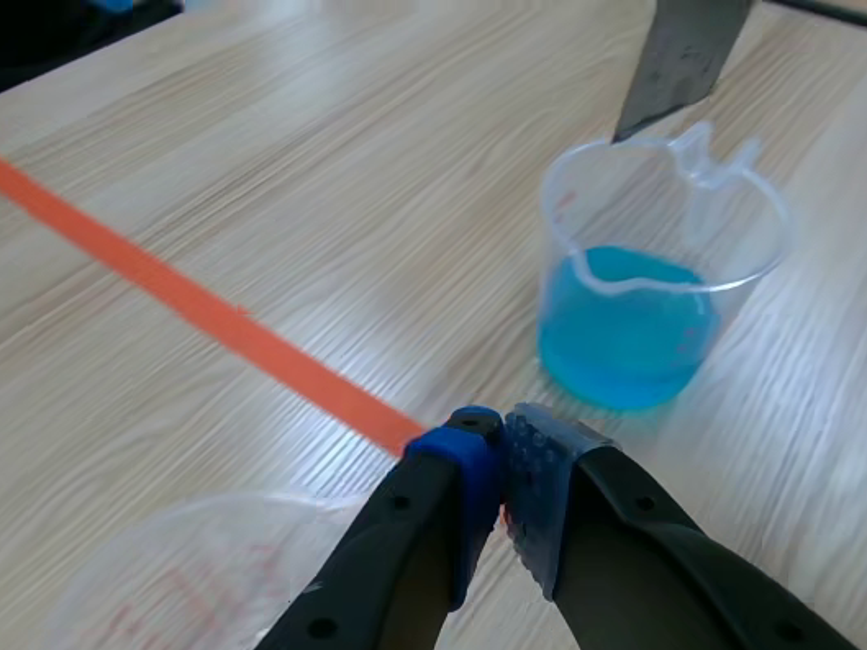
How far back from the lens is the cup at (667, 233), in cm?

About 29.6 cm

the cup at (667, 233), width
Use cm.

About 8.1 cm

